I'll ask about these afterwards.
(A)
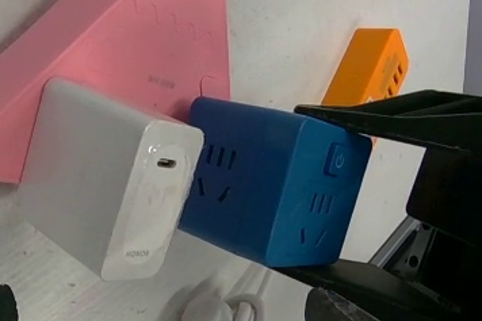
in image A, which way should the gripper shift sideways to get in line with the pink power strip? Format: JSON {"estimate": "left"}
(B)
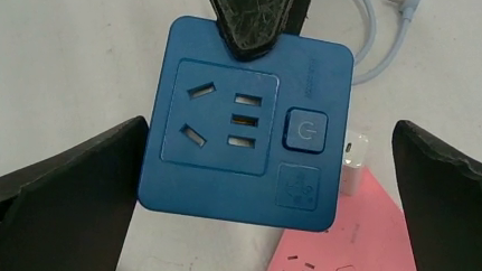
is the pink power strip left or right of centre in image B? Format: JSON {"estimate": "right"}
